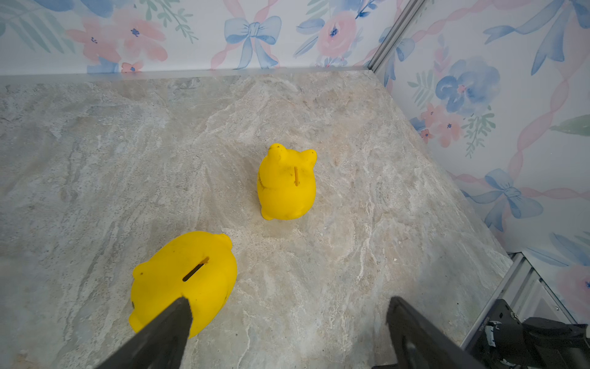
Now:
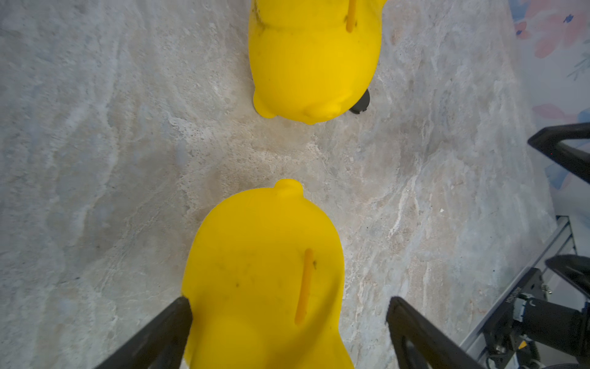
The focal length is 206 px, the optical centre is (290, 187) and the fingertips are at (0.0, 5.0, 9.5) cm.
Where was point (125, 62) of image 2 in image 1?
[202, 207]
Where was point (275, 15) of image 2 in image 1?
[267, 183]
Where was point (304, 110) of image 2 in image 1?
[286, 215]
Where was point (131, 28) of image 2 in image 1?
[205, 191]
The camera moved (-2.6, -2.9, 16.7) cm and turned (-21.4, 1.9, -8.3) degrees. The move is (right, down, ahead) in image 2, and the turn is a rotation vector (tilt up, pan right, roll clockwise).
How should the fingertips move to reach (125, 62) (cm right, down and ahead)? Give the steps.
In image 1: (202, 207)
Lens distortion: small
Corrected for the turn = (202, 207) rotated by (21.4, -1.9, 8.3) degrees = (193, 114)
Disparity in x = 193 - 125 = 68 px
Pixels from centre = 193 - 290 = -97 px
Depth = (focal length * move right - pixels from centre * move ahead) / disparity = (206 * (-2.6) - (-97) * 16.7) / 68 = (-535.6 - (-1619.9)) / 68 = 1084.3 / 68 = 15.9 cm
Right of the camera ~ -12.8 cm
Down from the camera ~ -9.1 cm
Offset = (right, down, depth) - fingertips = (-12.8, -9.1, 15.9) - (0.0, 5.0, 9.5) = (-12.8, -14.1, 6.4) cm
Would the fingertips close on that exact spot? no
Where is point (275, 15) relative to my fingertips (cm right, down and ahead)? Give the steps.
In image 1: (267, 183)
Lens distortion: small, but non-square pixels can throw off triangulation
Depth ~ 12.4 cm
Right of the camera ~ -0.9 cm
Down from the camera ~ -9.7 cm
Offset = (right, down, depth) - fingertips = (-0.9, -9.7, 12.4) - (0.0, 5.0, 9.5) = (-0.9, -14.7, 2.9) cm
Would the fingertips close on that exact spot? no
